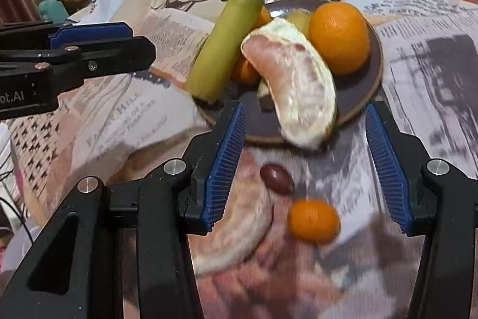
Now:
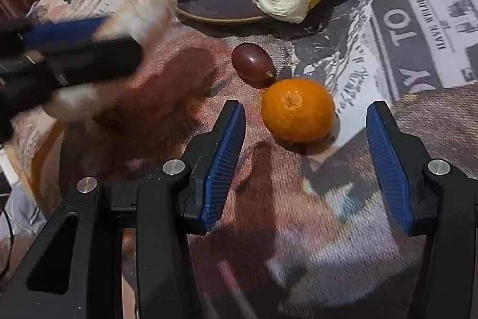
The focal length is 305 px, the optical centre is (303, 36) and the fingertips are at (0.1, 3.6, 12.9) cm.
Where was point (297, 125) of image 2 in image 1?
[314, 233]
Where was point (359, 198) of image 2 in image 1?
[354, 275]
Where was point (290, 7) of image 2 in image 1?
[308, 139]
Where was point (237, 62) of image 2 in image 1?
[264, 175]
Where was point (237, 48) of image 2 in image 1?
[264, 166]
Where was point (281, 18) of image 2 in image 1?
[300, 147]
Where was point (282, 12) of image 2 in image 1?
[301, 142]
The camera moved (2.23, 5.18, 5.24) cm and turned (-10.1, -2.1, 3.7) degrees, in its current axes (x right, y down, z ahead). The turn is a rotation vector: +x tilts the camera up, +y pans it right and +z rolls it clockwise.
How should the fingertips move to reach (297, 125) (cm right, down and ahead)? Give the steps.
In image 1: (314, 233)
Lens distortion: too large to triangulate
Depth ≈ 12.3 cm
Right of the camera = (x - centre x) × depth / focal length = (297 - 303) × 12.3 / 305 = -0.2 cm
Down from the camera = (y - centre y) × depth / focal length = (125 - 36) × 12.3 / 305 = 3.6 cm
Offset = (right, down, depth) - fingertips = (-0.2, 3.6, 12.3) - (0.1, 3.6, 12.9) = (-0.3, 0.0, -0.6) cm
Is that point where the fingertips would close? yes
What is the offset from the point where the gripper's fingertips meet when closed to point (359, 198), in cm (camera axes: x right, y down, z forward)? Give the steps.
In image 1: (354, 275)
Lens distortion: too large to triangulate
Depth ≈ 11.5 cm
Right of the camera ≈ 2.4 cm
Down from the camera ≈ 6.9 cm
Offset = (right, down, depth) - fingertips = (2.4, 6.9, 11.5) - (0.1, 3.6, 12.9) = (2.3, 3.3, -1.4) cm
Is that point where the fingertips would close? no
